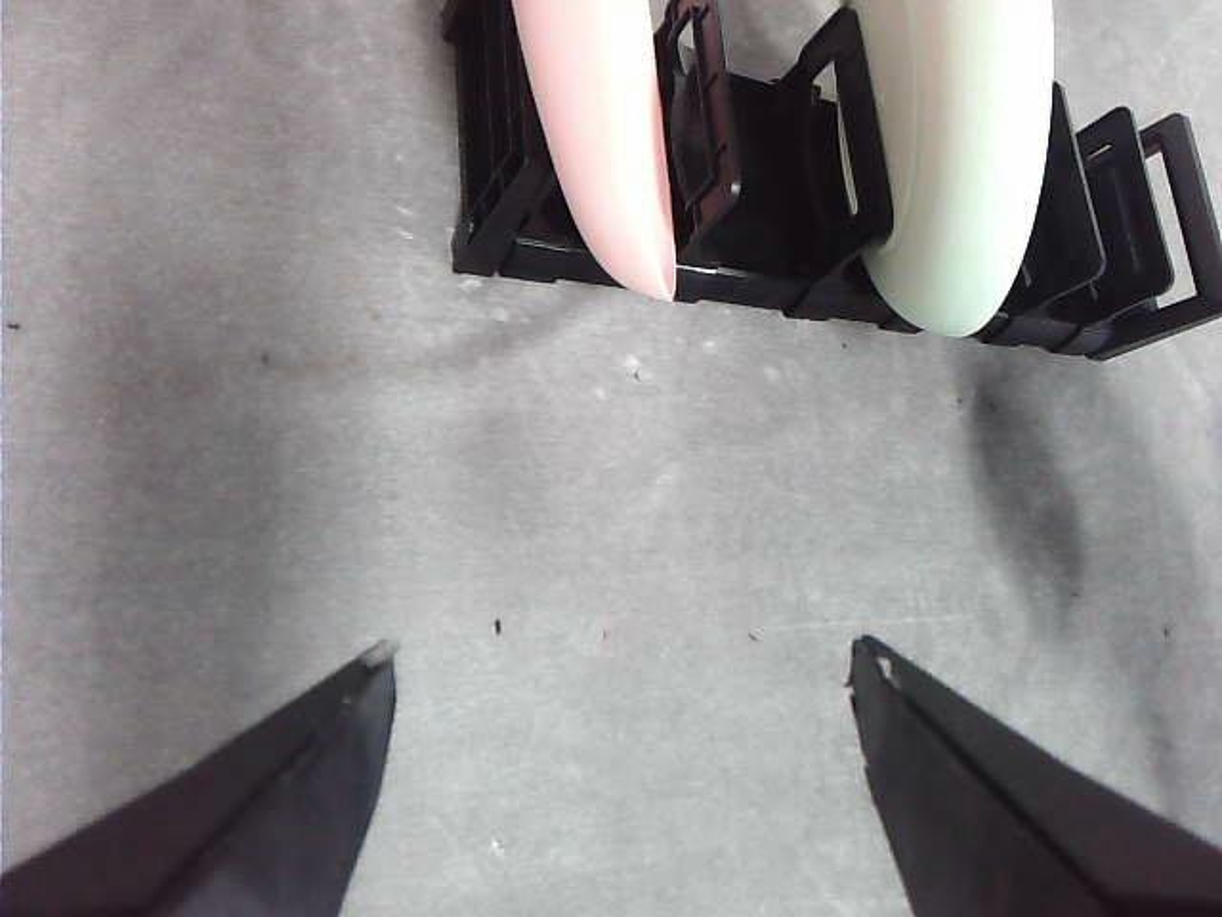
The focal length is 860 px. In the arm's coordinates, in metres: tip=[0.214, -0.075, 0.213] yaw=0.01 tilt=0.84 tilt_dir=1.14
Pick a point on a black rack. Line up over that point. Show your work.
Black rack: at (778, 167)
Where the gripper would land: (375, 749)
Gap right in the picture ≈ 0.153 m
Gap up in the picture ≈ 0.264 m
Picture right, in the arm's axes = (cos(yaw), sin(yaw)) = (cos(0.01), sin(0.01)) = (1.000, 0.010)
Picture up, in the arm's axes = (-sin(yaw), cos(yaw)) = (-0.010, 1.000)
Move = gap right × picture right + gap up × picture up = 0.153 × (1.000, 0.010) + 0.264 × (-0.010, 1.000) = (0.150, 0.266) m
Goal = tip + move = (0.214, -0.075) + (0.150, 0.266) = (0.364, 0.191) m
Length of the move = √(0.150² + 0.266²) = 0.305 m
Lined up already (within 0.02 m)? 0.305 ≥ 0.02, so no
